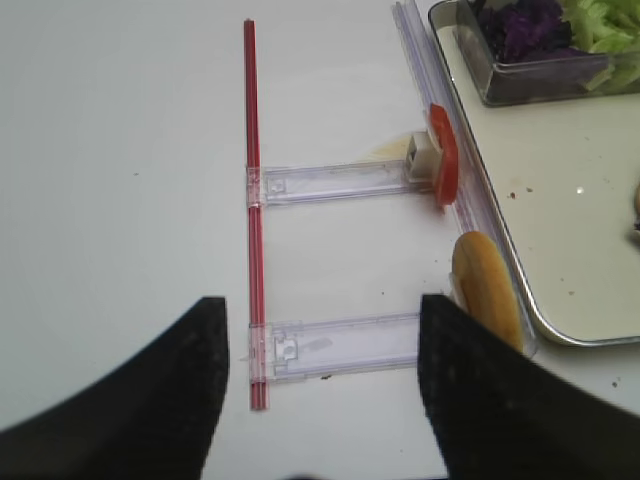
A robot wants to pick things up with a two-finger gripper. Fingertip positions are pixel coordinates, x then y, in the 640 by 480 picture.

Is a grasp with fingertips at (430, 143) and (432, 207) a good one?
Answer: No

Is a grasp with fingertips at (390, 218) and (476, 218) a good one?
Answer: No

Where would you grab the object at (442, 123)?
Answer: [[389, 158], [465, 156]]

